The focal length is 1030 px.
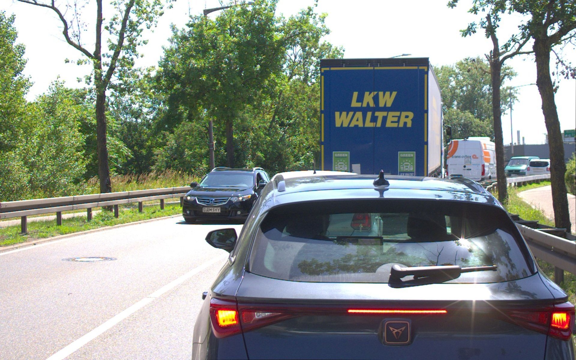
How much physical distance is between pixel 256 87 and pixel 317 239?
120 feet

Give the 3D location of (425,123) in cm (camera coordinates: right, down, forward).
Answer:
(324, -122, 2391)

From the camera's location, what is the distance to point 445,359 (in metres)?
3.86

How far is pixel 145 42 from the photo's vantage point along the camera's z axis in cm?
2927

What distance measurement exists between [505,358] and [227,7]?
44272 mm

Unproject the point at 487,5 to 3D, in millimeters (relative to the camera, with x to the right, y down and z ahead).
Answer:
(3095, -2607, 15769)

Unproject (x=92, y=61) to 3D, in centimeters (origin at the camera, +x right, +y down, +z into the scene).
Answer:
(-516, -305, 2739)

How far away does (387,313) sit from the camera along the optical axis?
152 inches

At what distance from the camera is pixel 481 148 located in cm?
5089

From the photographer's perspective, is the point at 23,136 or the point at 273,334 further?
the point at 23,136

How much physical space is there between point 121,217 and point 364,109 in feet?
21.5

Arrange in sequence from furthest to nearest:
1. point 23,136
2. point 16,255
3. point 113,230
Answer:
point 23,136
point 113,230
point 16,255

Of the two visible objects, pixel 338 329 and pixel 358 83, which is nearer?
pixel 338 329

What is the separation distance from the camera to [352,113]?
79.5 feet

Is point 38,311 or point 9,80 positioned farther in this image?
point 9,80

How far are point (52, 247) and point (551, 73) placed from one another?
29.8 feet

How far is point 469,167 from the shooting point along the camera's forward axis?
167ft

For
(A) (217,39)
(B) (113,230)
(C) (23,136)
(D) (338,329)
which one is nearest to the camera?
(D) (338,329)

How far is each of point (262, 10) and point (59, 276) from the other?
2618 centimetres

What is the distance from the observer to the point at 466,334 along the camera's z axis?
3.92 meters

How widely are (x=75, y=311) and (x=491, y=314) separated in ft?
24.3

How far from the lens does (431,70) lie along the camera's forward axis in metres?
23.7

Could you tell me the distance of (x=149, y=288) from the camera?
12758 mm
